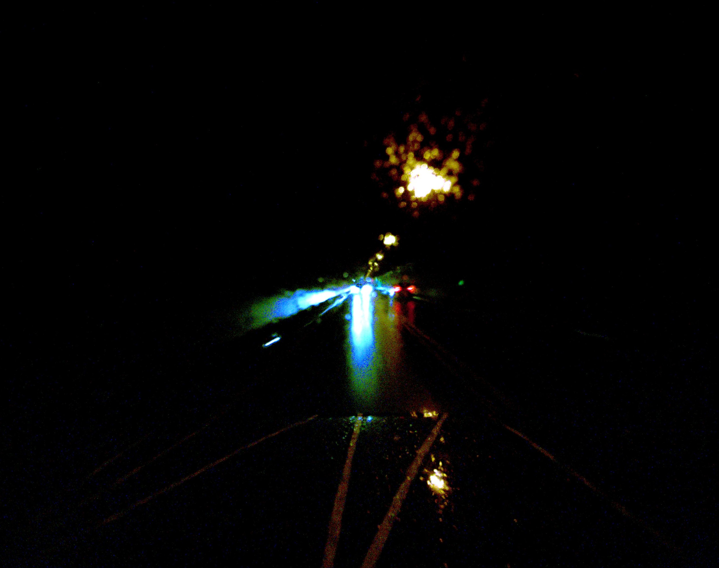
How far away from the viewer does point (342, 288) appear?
41861mm

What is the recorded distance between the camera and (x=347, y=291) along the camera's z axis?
167ft

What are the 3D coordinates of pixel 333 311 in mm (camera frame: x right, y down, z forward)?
(-1731, 1500, 15626)

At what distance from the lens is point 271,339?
728cm

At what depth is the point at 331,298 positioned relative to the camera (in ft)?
84.7

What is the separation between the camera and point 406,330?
867 cm

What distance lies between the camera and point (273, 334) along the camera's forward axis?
26.3ft

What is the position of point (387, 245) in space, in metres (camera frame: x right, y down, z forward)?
(2.38, -3.70, 22.39)

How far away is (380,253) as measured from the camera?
27.9 meters

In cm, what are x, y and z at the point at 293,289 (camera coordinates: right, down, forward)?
(-343, 13, 1276)

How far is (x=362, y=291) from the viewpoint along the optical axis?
3723cm

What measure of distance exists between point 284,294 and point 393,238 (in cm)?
1081

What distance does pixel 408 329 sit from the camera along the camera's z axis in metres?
8.97

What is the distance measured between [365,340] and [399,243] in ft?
55.5

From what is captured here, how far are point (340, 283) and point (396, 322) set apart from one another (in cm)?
2993
